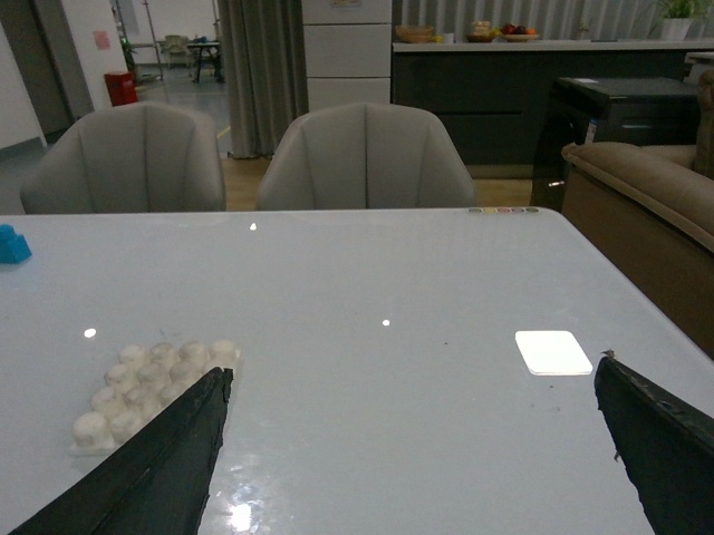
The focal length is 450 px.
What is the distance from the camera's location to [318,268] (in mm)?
693

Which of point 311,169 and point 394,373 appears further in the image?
point 311,169

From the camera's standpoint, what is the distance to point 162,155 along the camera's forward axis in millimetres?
1006

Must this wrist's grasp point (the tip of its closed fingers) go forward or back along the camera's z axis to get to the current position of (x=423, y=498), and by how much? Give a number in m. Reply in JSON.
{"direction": "forward", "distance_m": 0.258}

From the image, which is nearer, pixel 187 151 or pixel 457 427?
pixel 457 427

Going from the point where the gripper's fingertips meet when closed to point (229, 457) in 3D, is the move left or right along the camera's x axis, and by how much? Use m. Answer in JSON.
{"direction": "left", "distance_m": 0.121}

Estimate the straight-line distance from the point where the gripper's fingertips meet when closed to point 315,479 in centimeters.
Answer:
31.4

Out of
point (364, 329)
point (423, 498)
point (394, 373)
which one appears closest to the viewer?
point (423, 498)

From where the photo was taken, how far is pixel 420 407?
442 mm

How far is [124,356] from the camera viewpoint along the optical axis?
45.6 centimetres

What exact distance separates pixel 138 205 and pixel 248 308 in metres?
0.614

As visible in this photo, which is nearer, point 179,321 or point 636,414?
point 636,414

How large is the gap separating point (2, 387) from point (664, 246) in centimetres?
135.0

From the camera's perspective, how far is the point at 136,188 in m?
1.033

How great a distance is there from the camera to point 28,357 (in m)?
0.512

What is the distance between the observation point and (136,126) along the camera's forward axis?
3.294 feet

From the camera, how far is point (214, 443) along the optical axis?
0.300 ft

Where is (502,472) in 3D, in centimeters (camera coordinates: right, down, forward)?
(12.4, 17.1, 37.8)

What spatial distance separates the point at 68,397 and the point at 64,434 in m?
0.052

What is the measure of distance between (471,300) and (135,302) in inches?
18.25

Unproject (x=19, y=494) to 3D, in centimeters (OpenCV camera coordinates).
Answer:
(-27.8, 18.2, 36.3)

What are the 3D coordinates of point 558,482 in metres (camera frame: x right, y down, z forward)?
(0.167, 0.174, 0.367)

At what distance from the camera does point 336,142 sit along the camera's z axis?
985mm

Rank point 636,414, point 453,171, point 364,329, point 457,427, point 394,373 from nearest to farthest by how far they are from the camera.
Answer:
1. point 636,414
2. point 457,427
3. point 394,373
4. point 364,329
5. point 453,171

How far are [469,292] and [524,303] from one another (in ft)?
0.247

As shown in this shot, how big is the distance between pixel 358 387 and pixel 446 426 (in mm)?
99

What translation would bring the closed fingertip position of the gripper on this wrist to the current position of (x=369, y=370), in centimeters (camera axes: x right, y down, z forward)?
(0.6, 8.5, 38.9)
